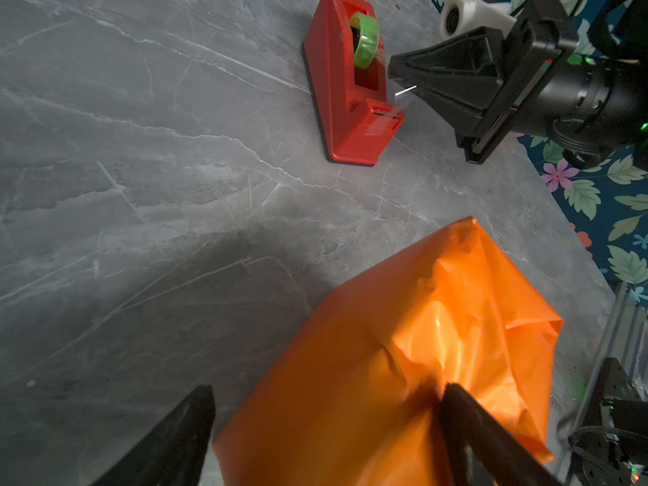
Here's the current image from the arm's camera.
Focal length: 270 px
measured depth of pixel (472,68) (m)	0.190
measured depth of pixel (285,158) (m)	0.251
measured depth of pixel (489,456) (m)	0.066
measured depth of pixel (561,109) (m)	0.192
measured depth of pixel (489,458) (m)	0.066
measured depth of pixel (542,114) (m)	0.196
